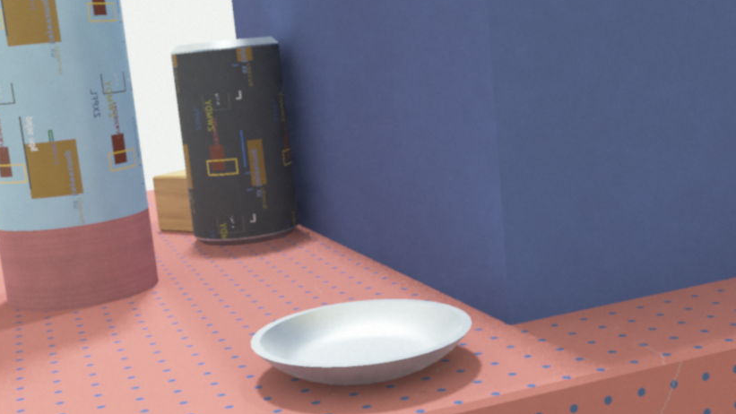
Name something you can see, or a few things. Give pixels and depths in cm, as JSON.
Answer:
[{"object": "bowl", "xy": [361, 340], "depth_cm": 36.7}, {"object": "can", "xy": [235, 140], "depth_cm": 58.0}]

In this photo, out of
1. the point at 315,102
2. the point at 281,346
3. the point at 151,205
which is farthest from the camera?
the point at 151,205

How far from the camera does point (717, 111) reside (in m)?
0.403

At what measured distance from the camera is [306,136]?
59.9cm

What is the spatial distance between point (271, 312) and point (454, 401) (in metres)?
0.145

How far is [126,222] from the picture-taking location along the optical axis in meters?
0.485

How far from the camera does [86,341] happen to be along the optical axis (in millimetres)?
416

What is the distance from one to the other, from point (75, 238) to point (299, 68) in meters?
0.184

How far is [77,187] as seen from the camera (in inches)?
18.41

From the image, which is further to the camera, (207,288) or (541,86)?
(207,288)

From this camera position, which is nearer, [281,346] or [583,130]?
[281,346]

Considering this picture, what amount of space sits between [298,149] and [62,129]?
186 mm

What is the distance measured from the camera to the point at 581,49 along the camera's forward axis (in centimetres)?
37.7

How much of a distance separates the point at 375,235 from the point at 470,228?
115 mm

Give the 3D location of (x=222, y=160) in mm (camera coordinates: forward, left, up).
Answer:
(582, 86, 27)

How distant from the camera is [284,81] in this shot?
625 mm

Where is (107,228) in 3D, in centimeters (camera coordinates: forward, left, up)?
(47.7, 12.7, -1.1)

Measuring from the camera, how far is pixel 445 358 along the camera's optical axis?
0.349 m
